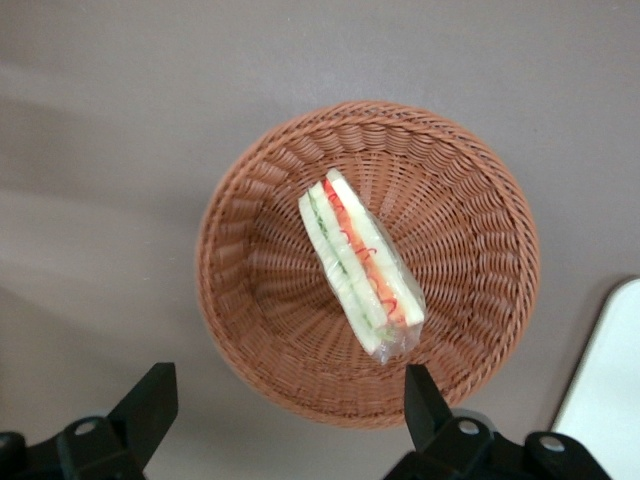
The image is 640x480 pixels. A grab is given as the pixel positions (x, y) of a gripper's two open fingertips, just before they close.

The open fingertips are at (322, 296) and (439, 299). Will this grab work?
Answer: Yes

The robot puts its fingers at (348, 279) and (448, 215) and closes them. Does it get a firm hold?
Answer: No

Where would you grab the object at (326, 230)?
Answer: [[315, 303], [416, 240]]

